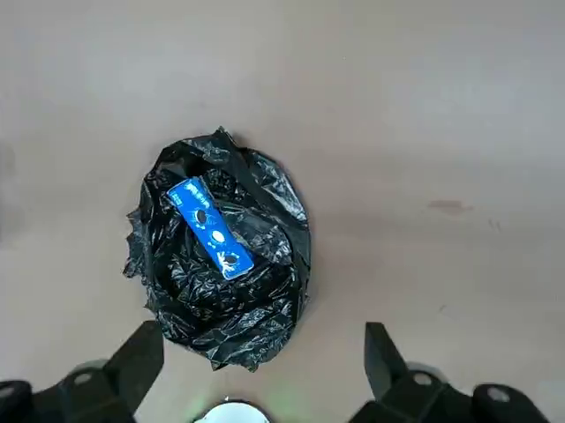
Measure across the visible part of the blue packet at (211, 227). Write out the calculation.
Real size ≈ 17.7 cm
Endpoints: (180, 182), (242, 273)
Size in the image = √((242 − 180)² + (273 − 182)²) = 110 px
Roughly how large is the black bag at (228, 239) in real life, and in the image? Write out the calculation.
Real size ≈ 35.9 cm
Endpoints: (166, 336), (277, 165)
Size in the image = √((277 − 166)² + (336 − 165)²) = 204 px
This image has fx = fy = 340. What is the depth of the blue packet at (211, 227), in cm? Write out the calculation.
Depth = focal length × real size ÷ size in the image = 340 × 17.7 ÷ 110 = 54.7 cm
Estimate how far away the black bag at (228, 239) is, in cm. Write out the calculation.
Depth = focal length × real size ÷ size in the image = 340 × 35.9 ÷ 204 = 59.8 cm
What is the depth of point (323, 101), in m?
0.552
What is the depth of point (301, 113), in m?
0.556
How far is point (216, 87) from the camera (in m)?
0.544
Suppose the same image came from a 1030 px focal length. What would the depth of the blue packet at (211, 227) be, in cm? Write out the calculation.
Depth = focal length × real size ÷ size in the image = 1030 × 17.7 ÷ 110 = 165.7 cm
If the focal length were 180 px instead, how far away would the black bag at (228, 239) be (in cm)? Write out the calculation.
Depth = focal length × real size ÷ size in the image = 180 × 35.9 ÷ 204 = 31.7 cm
